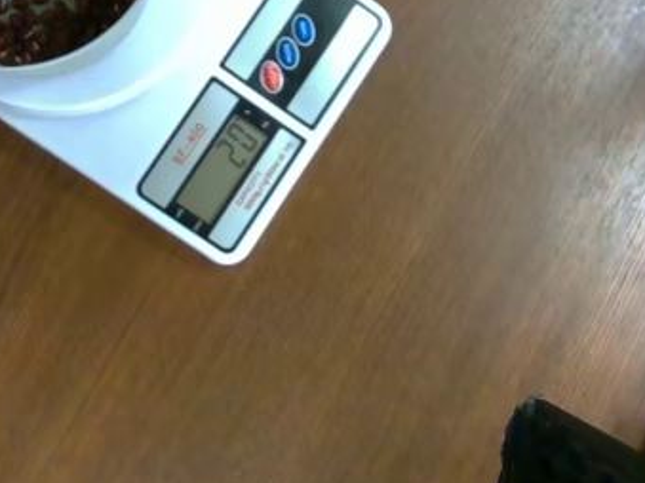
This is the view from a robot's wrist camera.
- the point at (398, 310) distance from lens (cm): 32
- depth reading for the point at (333, 339) (cm): 31
- lens-to-point at (377, 297) distance (cm): 32
- spatial distance the point at (579, 405) to the point at (377, 297) (cm): 11
- the point at (579, 405) depth (cm): 33
- the point at (333, 339)–the point at (531, 202) distance (cm): 12
- the point at (305, 324) z distance from camera (cm): 31
